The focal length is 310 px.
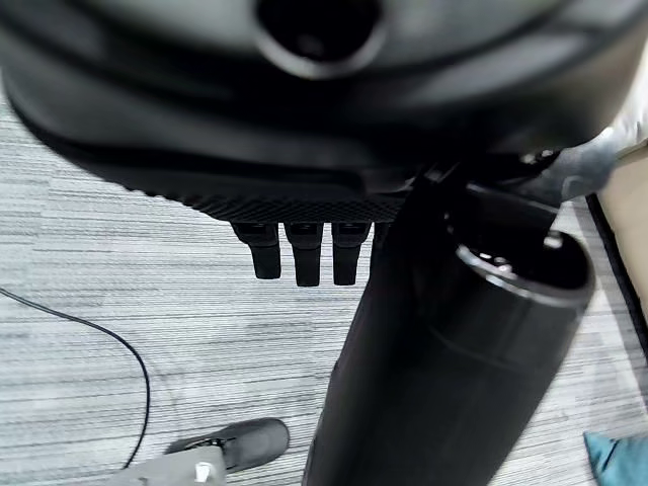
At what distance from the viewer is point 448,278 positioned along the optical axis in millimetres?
60

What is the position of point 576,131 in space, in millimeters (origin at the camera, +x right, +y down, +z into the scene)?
(44, -23, 57)

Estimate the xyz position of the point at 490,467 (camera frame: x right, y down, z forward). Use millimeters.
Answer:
(38, 53, 77)

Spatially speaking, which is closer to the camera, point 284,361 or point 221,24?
point 221,24

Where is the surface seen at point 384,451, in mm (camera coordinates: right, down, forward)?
(12, 52, 81)

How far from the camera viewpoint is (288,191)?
0.237ft

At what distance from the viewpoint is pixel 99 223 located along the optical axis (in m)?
0.617

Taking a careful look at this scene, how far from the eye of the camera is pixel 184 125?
56mm

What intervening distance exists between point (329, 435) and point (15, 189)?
82.7cm

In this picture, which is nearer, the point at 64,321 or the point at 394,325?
the point at 394,325

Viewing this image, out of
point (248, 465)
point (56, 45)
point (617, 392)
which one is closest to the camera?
point (56, 45)

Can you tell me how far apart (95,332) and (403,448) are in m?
0.673

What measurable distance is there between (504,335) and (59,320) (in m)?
0.735

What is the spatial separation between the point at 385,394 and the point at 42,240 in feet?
2.539

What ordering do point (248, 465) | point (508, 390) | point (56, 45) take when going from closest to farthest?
point (56, 45), point (508, 390), point (248, 465)

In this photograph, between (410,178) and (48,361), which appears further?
(48,361)

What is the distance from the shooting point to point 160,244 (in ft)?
2.074

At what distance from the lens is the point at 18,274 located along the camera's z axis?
558 millimetres

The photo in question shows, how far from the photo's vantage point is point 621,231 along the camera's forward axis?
1010mm

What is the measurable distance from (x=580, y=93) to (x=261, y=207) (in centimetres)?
7.0

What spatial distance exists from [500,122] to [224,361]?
0.642m

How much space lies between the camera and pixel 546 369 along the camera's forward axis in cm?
6.3

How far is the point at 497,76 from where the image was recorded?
1.90 inches
